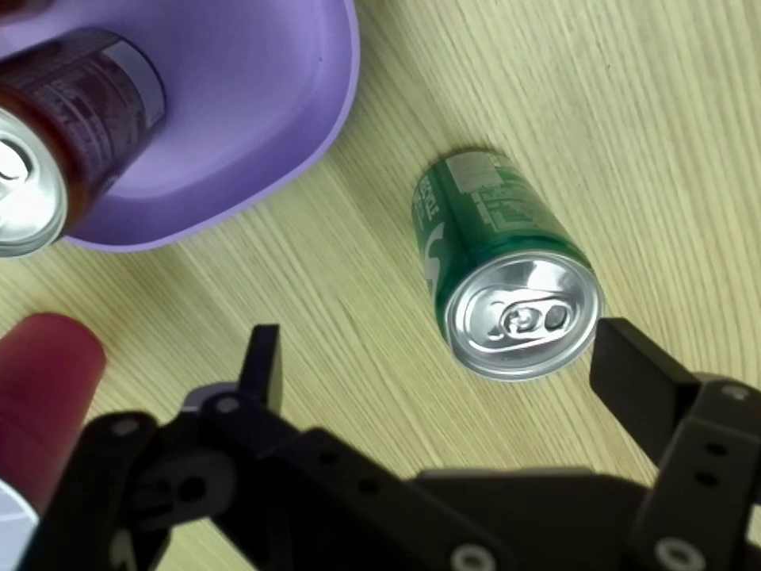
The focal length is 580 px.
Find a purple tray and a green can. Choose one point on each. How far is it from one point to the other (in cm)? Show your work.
Purple tray: pixel (254, 58), depth ~ 25.6 cm
Green can: pixel (515, 290), depth ~ 19.4 cm
Gap across the image ~ 13.9 cm
Depth gap = 25.6 - 19.4 = 6.2 cm
Distance = sqrt(gap across the image**2 + depth gap**2) = sqrt(13.9**2 + 6.2**2) = 15.2 cm
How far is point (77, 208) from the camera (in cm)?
18.5
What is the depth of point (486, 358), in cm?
20.7
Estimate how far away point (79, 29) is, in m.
0.245
